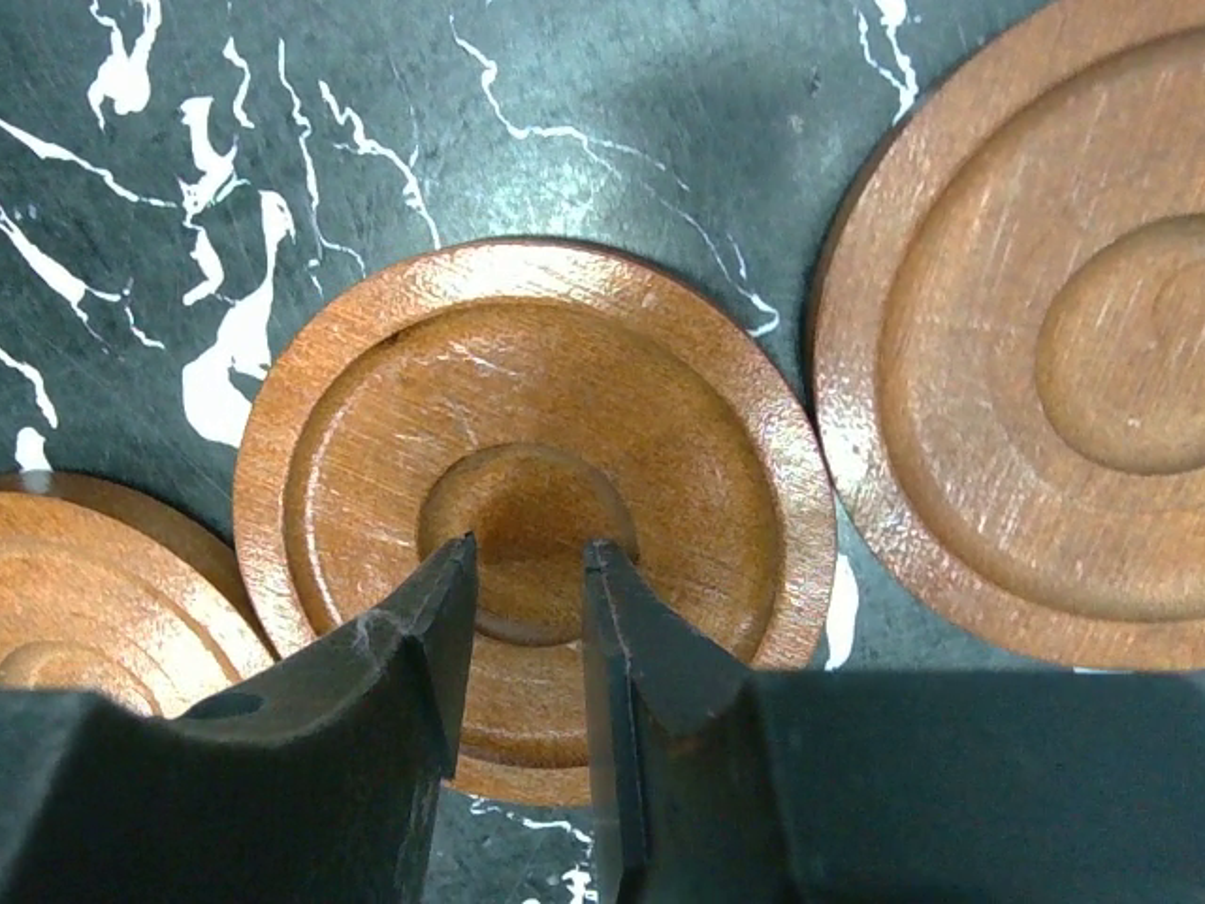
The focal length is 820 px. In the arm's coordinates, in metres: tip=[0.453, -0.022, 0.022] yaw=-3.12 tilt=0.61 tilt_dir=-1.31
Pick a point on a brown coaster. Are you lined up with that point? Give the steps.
Brown coaster: pixel (1089, 319)
Going straight down, the gripper lands at: (525, 551)
Error right in the picture ≈ 0.091 m
Error up in the picture ≈ 0.044 m
Picture right, in the arm's axes = (cos(yaw), sin(yaw)) = (cos(-3.12), sin(-3.12)) = (-1.000, -0.022)
Picture up, in the arm's axes = (-sin(yaw), cos(yaw)) = (0.022, -1.000)
Move = error right × picture right + error up × picture up = 0.091 × (-1.000, -0.022) + 0.044 × (0.022, -1.000) = (-0.090, -0.046) m
New position = tip + move = (0.453, -0.022) + (-0.090, -0.046) = (0.363, -0.068) m
Length of the move = √((-0.090)² + (-0.046)²) = 0.101 m
Lined up (within 0.02 m)? 0.101 ≥ 0.02, so no
